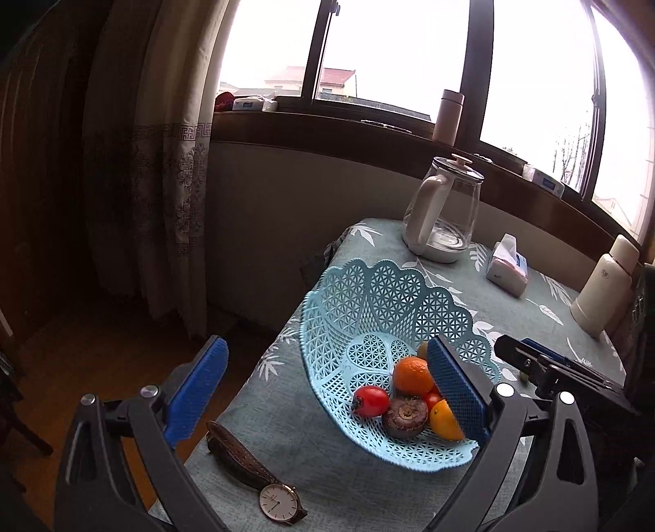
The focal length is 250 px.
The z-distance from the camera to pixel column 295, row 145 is 0.683 m.
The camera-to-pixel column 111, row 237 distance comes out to 0.906 m.
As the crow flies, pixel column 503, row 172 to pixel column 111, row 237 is 1.595 m.
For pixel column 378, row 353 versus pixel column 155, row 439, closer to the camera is pixel column 155, row 439.
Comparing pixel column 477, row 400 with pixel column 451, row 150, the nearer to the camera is pixel column 477, row 400.
